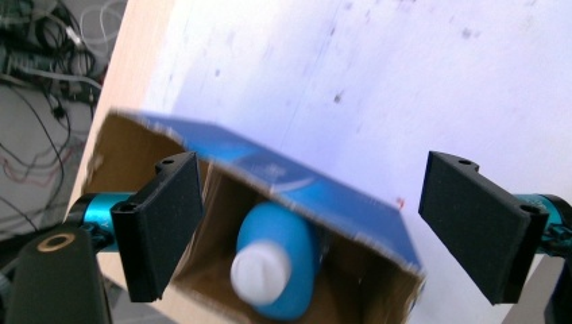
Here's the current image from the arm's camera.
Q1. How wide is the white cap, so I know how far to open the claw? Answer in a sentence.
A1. The breadth of the white cap is about 3.1 centimeters.

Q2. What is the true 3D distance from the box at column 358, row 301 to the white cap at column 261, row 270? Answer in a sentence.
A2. Between the box at column 358, row 301 and the white cap at column 261, row 270, the distance is 17.8 centimeters.

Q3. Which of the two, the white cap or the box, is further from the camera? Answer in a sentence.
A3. Of the white cap and the box, the camera is farther from the box.

